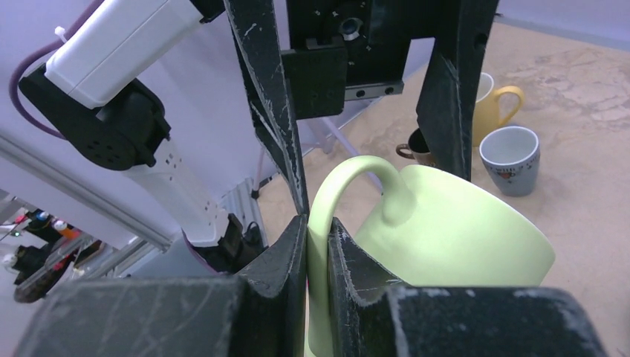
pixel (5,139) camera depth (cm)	62.2
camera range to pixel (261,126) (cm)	20.3
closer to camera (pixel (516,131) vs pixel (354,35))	pixel (354,35)
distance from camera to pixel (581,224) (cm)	39.8
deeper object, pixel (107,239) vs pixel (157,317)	pixel (107,239)
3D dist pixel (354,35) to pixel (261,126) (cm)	7.8
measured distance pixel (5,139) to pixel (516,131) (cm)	89.8
